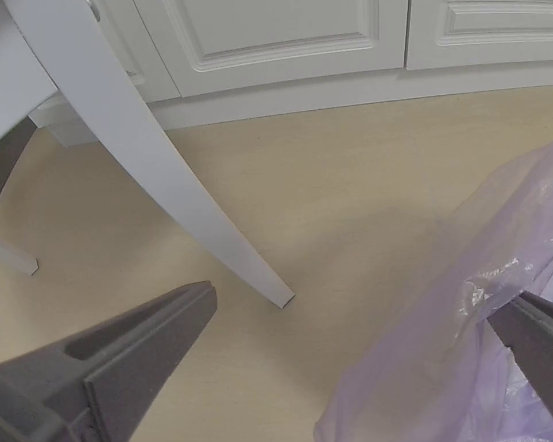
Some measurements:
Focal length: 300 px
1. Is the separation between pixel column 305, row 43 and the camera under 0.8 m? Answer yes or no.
Yes
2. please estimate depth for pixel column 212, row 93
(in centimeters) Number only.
50.7
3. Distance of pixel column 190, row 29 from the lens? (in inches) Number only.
15.2
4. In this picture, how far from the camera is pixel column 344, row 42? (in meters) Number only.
0.391
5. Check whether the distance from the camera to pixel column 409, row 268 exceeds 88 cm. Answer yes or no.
No
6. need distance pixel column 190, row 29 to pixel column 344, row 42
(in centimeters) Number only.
23.8
